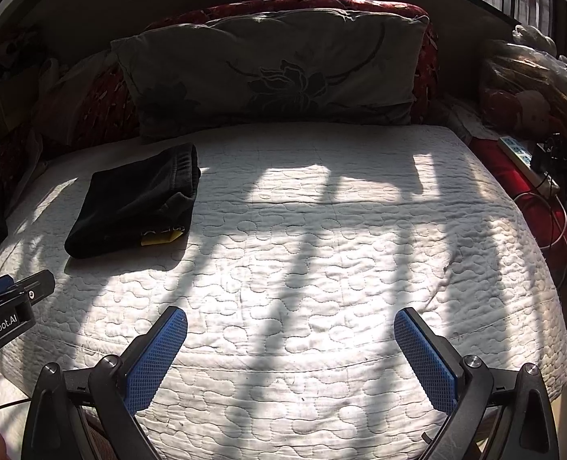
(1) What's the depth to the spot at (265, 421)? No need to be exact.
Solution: Approximately 161 mm.
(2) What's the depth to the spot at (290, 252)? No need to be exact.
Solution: Approximately 268 mm.
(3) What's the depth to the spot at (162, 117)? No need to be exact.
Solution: Approximately 477 mm.
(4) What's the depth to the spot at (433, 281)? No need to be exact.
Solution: Approximately 233 mm.
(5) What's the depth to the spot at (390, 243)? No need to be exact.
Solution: Approximately 273 mm.
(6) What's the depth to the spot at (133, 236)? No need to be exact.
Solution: Approximately 257 mm.
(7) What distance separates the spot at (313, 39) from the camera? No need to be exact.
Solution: It's about 376 mm away.
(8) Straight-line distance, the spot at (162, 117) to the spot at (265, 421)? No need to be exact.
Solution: Just about 588 mm.
